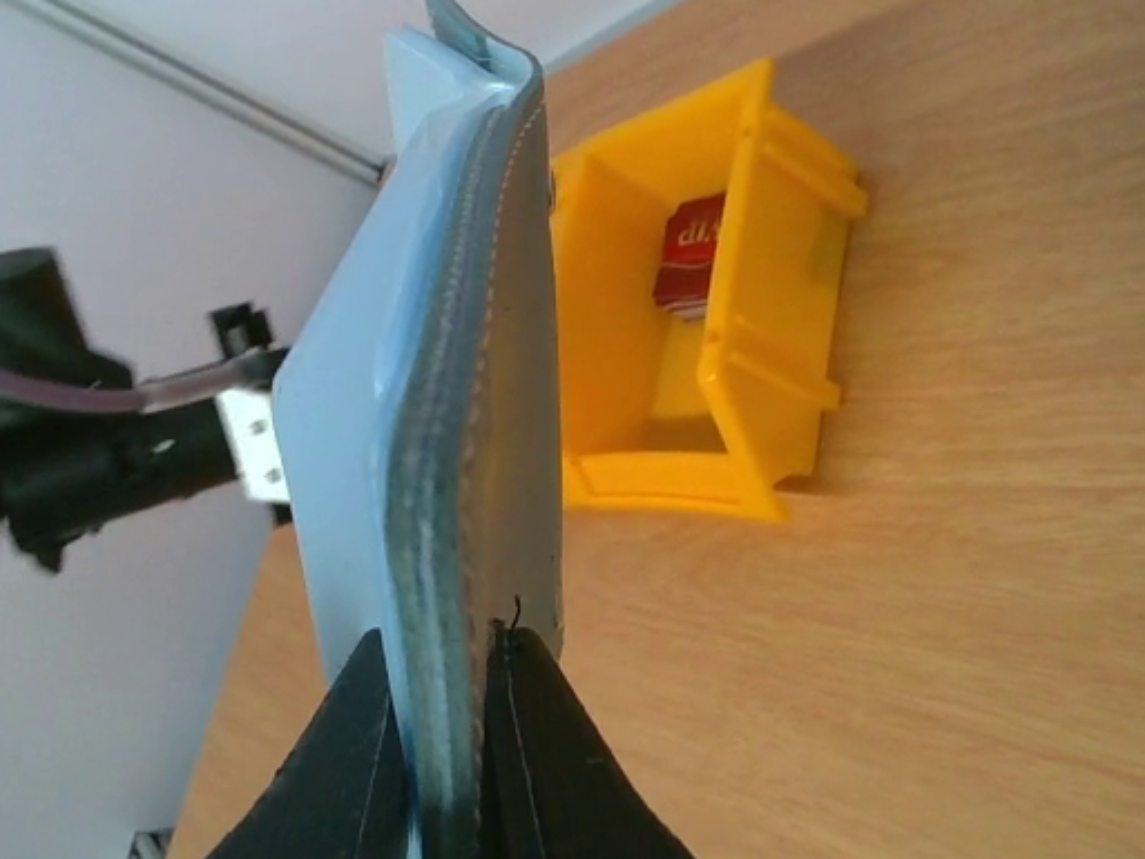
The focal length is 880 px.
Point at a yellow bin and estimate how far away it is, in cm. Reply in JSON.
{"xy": [661, 407], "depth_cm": 43.9}
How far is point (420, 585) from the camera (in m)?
0.07
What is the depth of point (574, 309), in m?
0.42
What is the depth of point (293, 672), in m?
0.69
